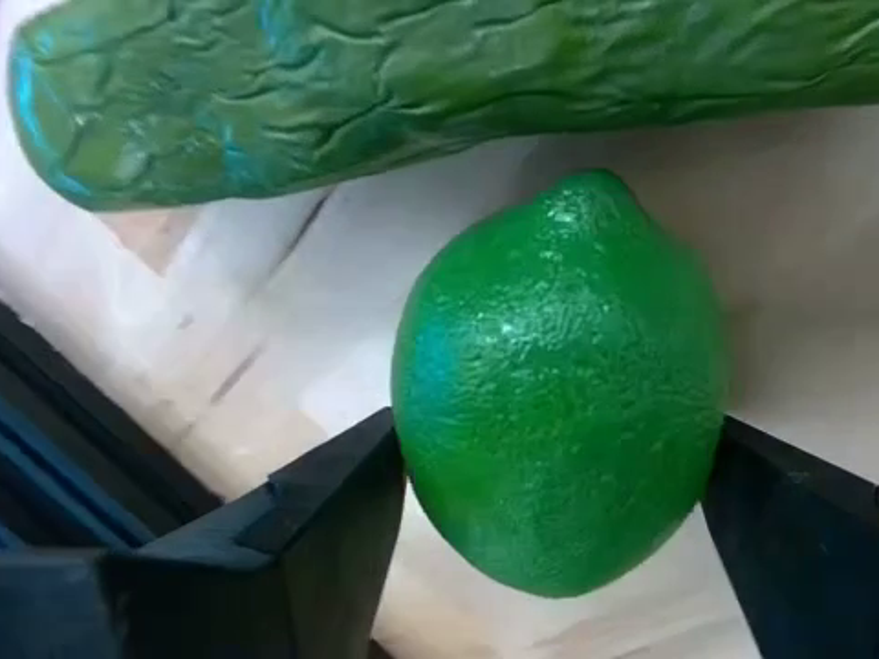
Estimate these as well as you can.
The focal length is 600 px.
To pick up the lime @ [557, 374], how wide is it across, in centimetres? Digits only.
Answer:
5.2
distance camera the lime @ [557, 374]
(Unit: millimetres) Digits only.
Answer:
77
